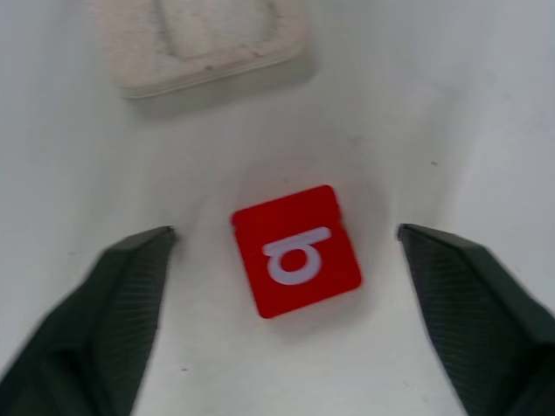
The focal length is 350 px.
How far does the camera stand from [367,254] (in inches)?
4.37

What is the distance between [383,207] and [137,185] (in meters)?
0.078

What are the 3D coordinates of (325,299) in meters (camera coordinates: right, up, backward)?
(0.014, -0.026, -0.099)

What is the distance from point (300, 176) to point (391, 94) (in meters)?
0.042

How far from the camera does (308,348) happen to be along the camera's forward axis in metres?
0.106

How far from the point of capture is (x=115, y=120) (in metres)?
0.103

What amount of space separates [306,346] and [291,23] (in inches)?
3.96

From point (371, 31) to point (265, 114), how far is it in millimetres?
46

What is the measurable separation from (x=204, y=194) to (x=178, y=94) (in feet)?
0.103

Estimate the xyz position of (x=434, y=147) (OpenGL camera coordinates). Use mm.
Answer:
(53, 20, -116)

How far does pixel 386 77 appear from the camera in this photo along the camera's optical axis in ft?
0.378

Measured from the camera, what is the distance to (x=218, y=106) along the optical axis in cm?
10.7

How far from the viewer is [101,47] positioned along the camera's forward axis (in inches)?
3.94

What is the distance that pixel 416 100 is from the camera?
0.116m

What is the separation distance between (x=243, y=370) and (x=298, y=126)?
0.077 m

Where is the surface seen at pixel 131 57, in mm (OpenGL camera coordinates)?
(-42, 44, -98)

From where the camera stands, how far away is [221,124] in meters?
0.107

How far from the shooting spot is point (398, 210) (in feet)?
0.372
